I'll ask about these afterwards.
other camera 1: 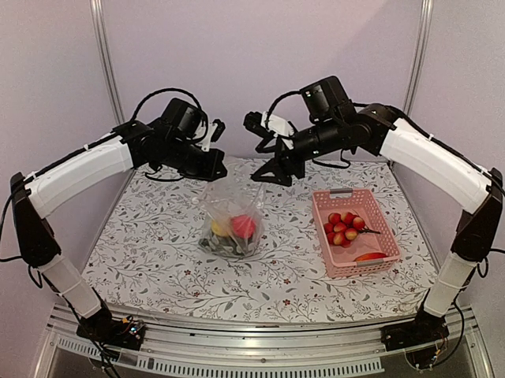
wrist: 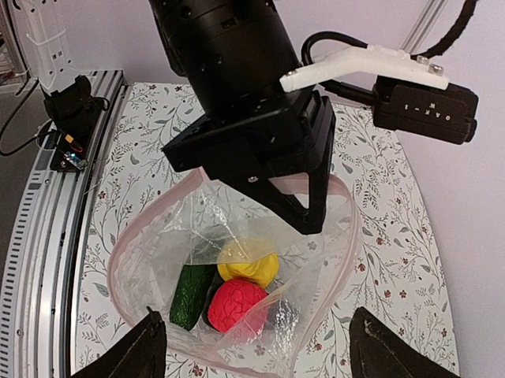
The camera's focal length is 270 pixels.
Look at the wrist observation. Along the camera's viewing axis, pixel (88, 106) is 0.454 metres out.
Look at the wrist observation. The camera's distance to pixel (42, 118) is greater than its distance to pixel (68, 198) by 0.070 metres.
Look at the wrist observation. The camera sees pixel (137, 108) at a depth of 0.538 metres.
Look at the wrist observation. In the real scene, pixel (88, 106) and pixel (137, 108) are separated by 0.114 metres, point to point.
